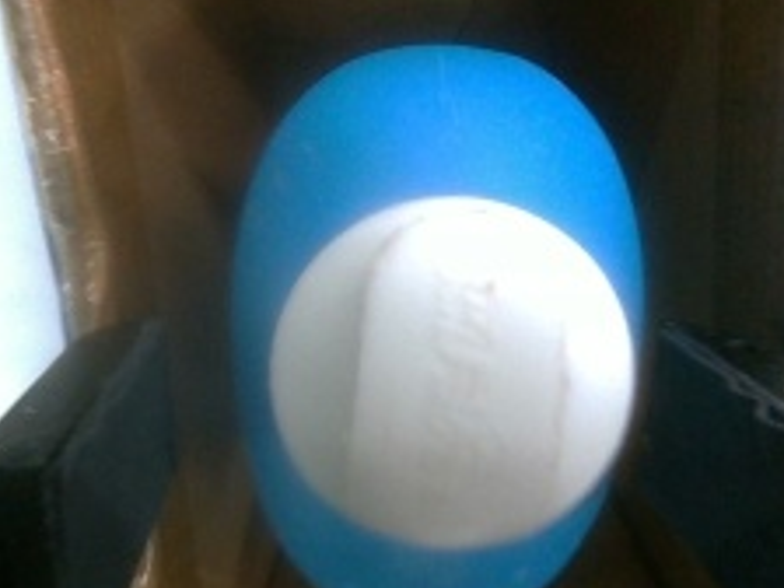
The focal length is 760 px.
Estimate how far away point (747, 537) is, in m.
0.077
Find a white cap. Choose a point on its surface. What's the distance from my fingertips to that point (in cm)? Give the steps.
Where the fingertips would meet: pixel (398, 366), depth ≈ 11.4 cm
White cap: pixel (453, 355), depth ≈ 6.6 cm
Ahead = object depth − fingertip depth = 6.6 − 11.4 = -4.8 cm
Right of the fingertips ≈ 0.1 cm
Down from the fingertips ≈ -0.4 cm
Straight-line distance = √(ahead² + right² + down²) = √((-4.8)² + 0.1² + (-0.4)²) = 4.8 cm
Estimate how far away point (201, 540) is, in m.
0.135
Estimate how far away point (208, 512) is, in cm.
14.0
